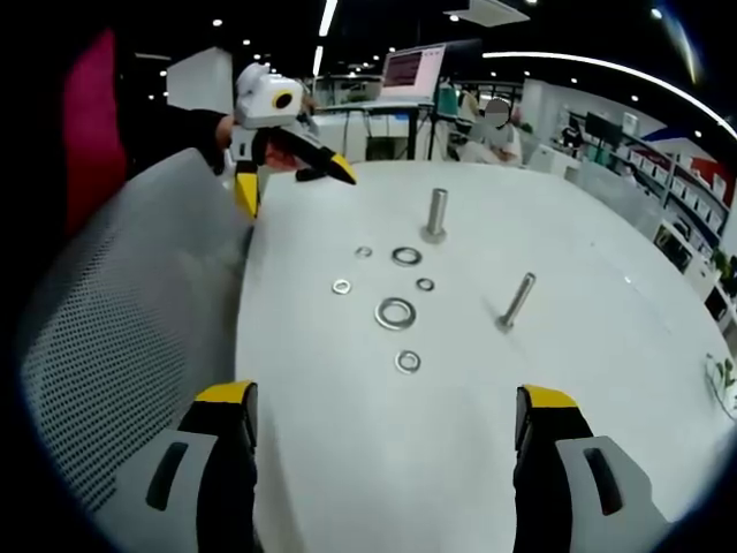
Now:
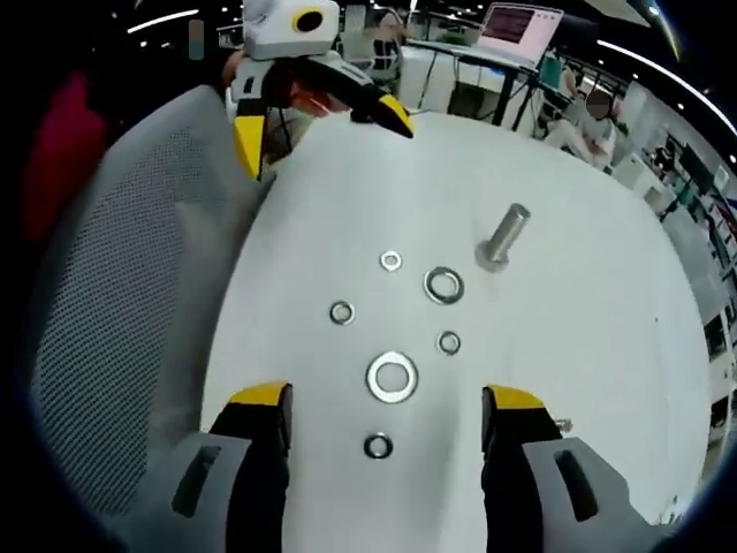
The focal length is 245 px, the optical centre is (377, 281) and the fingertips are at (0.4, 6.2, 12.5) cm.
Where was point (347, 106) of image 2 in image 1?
[307, 164]
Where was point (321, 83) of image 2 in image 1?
[289, 147]
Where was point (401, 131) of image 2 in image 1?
[346, 180]
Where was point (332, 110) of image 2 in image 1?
[296, 167]
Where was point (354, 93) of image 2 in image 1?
[312, 155]
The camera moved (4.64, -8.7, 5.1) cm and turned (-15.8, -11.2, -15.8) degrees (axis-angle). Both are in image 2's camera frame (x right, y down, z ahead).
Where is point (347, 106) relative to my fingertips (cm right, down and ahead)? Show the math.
Same point in image 1: (307, 164)
Lens distortion: too large to triangulate
Depth ≈ 18.6 cm
Right of the camera ≈ -2.8 cm
Down from the camera ≈ -16.5 cm
Offset = (right, down, depth) − fingertips = (-2.8, -16.5, 18.6) − (0.4, 6.2, 12.5) = (-3.2, -22.7, 6.1) cm
Between the fingers? no
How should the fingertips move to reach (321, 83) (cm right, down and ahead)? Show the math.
Same point in image 1: (289, 147)
Lens distortion: large, but it has little effect on this depth
Without the rotation = (289, 147) rotated by (15.8, 11.2, 15.8) degrees = (383, 32)
Shift in x = 383 − 321 = 62 px
Pixels from centre = 383 − 377 = 6 px
Depth = (focal length × move right − pixels from centre × move ahead) ÷ shift = (245 × 4.64 − 6 × 5.1) ÷ 62 = (1136.8 − 30.6) ÷ 62 = 1106.2 ÷ 62 = 17.8 cm
Right of the camera ≈ -5.5 cm
Down from the camera ≈ -19.6 cm
Offset = (right, down, depth) − fingertips = (-5.5, -19.6, 17.8) − (0.4, 6.2, 12.5) = (-5.9, -25.8, 5.3) cm
Between the fingers? no
